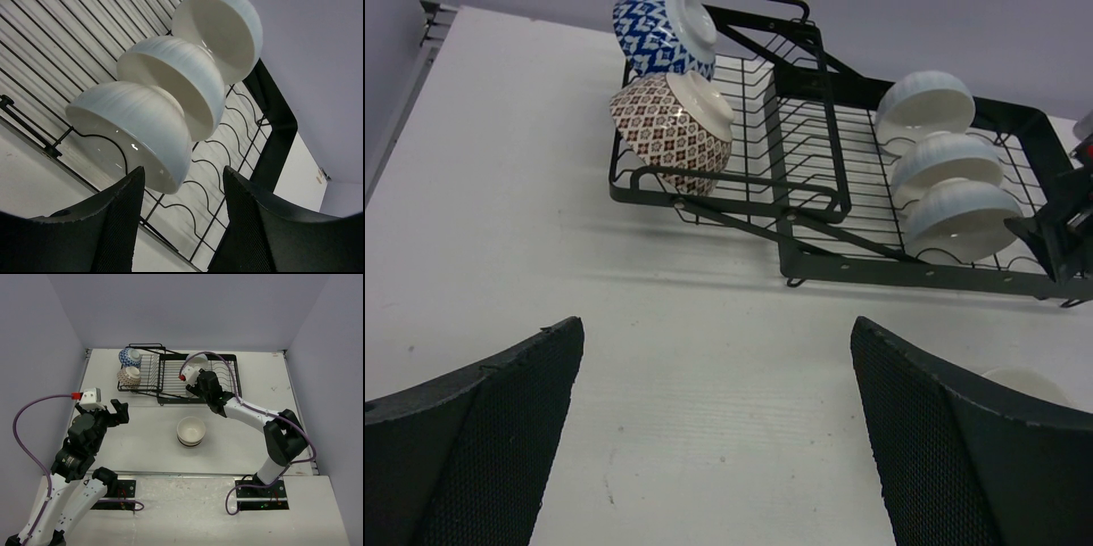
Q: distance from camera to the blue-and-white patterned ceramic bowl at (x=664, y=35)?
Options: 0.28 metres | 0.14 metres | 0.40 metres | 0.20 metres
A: 0.40 metres
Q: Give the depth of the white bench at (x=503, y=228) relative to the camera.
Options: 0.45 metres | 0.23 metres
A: 0.45 metres
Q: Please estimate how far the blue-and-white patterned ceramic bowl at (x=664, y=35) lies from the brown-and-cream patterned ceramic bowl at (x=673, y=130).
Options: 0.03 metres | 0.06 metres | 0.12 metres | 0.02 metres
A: 0.12 metres
